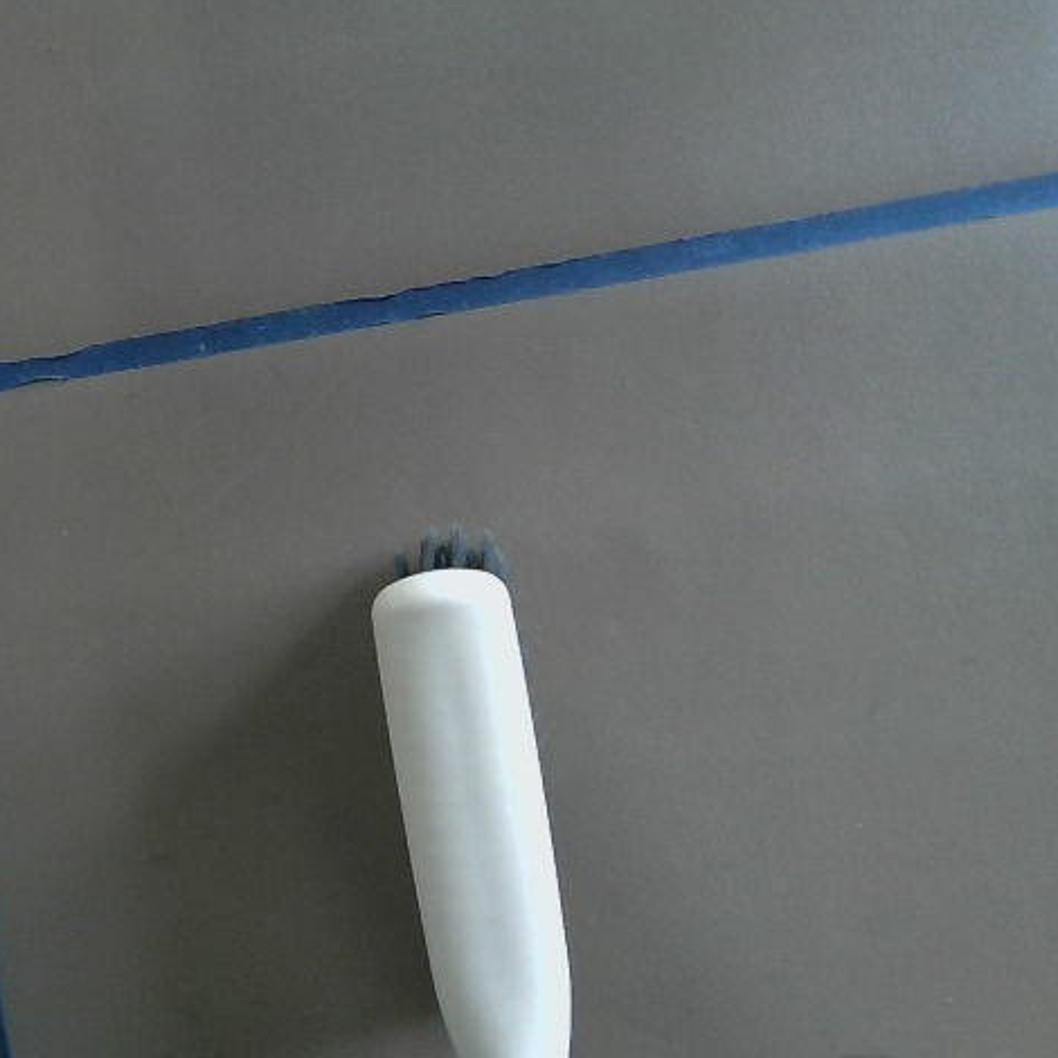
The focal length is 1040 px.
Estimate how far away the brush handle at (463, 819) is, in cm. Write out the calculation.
Physical size ≈ 3.9 cm
Edges: (405, 829), (545, 806)
Size in pixels = sqrt((545 - 405)^2 + (829 - 806)^2) = 142 px
Distance = focal length * physical size / size in pixels = 1040 * 3.9 / 142 = 28.6 cm
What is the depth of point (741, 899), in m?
0.339
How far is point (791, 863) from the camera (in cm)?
33.7
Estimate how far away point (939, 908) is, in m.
0.333
